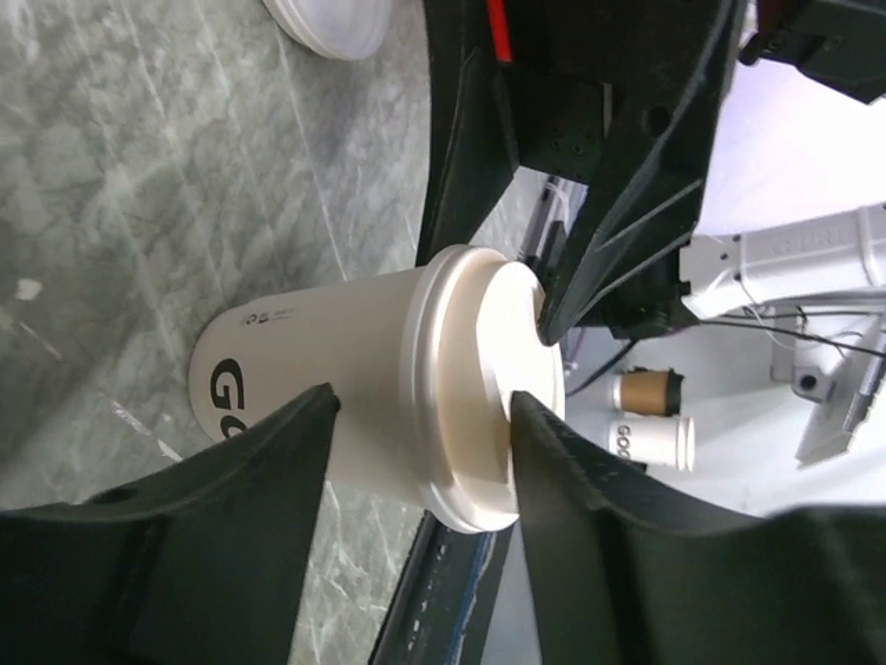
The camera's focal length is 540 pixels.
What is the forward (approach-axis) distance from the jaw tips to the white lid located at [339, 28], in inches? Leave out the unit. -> 8.0
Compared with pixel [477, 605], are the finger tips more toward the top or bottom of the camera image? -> top
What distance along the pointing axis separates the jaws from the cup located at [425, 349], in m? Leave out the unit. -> 0.007
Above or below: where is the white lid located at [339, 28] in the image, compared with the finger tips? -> above
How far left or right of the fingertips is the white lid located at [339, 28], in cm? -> 4.6 to the left
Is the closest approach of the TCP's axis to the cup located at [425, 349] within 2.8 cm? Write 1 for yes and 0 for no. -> 1
